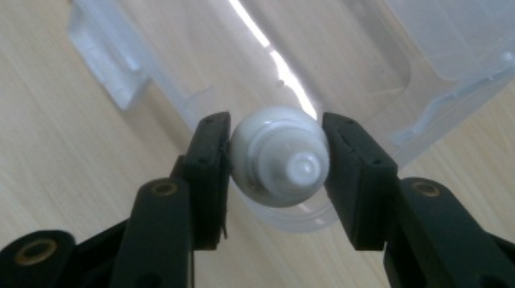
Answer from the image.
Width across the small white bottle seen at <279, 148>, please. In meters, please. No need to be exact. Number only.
0.03

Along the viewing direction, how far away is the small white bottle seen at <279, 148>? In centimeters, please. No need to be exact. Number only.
8

